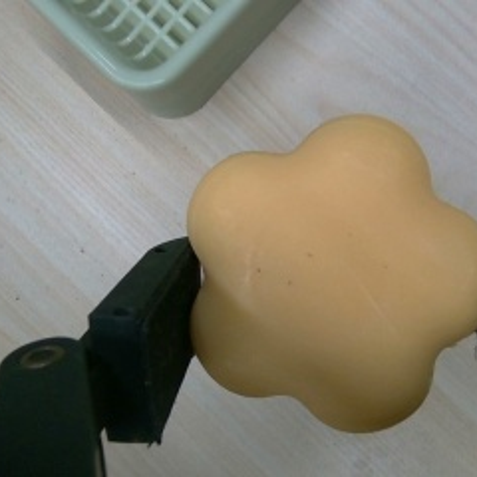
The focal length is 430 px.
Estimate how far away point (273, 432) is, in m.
0.190
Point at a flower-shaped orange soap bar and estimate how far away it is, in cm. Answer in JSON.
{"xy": [350, 269], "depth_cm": 7.2}
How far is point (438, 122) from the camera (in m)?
0.184
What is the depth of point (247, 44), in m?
0.178
